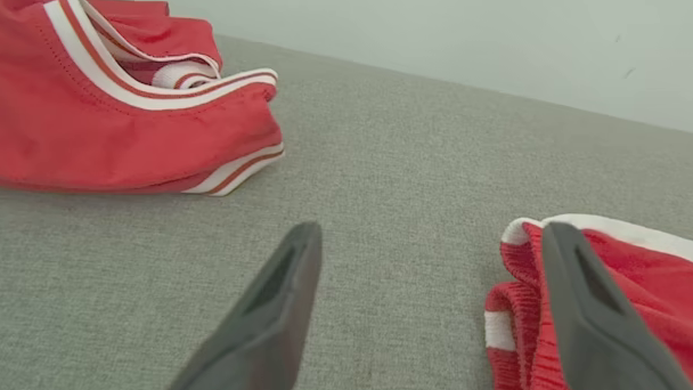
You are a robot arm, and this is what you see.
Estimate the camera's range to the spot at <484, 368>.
~23.2 cm
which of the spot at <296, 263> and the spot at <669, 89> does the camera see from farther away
the spot at <669, 89>
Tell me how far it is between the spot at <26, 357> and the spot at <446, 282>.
~16.9 cm
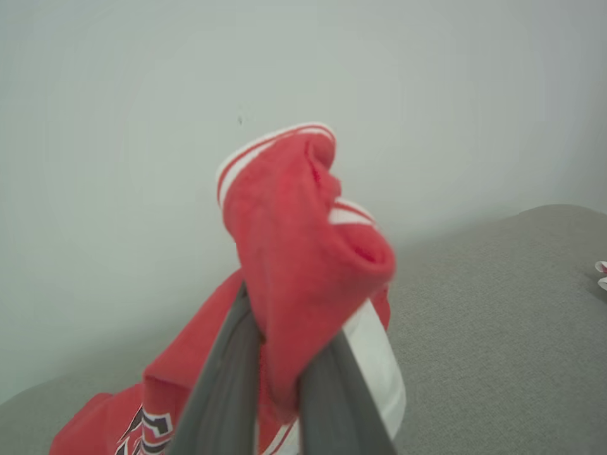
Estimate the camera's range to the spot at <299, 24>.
~40.1 cm
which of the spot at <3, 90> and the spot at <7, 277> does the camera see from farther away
the spot at <7, 277>
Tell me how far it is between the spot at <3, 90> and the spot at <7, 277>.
~27.9 cm
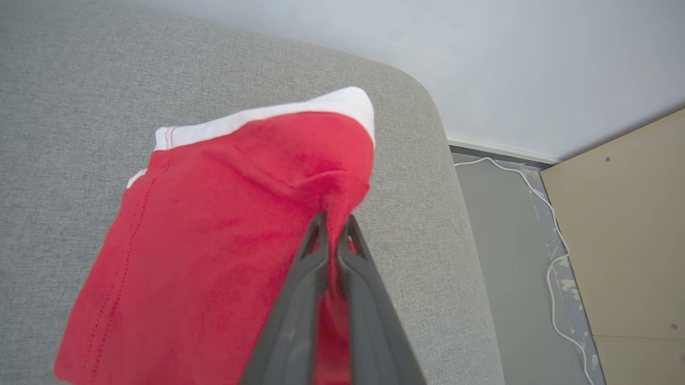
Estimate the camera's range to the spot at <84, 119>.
~18.1 cm
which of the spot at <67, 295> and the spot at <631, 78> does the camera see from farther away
the spot at <631, 78>
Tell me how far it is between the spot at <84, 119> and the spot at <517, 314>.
~96.5 cm
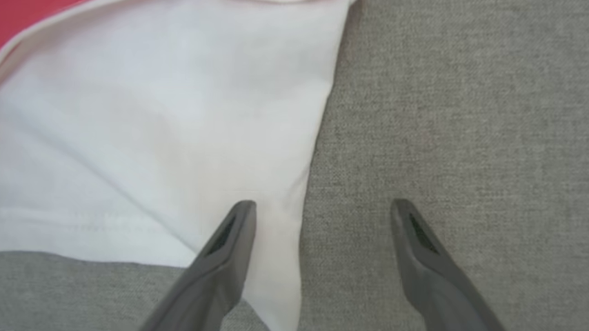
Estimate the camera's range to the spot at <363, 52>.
~10.5 cm
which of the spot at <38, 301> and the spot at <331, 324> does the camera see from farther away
the spot at <38, 301>
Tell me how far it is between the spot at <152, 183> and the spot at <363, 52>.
~7.8 cm
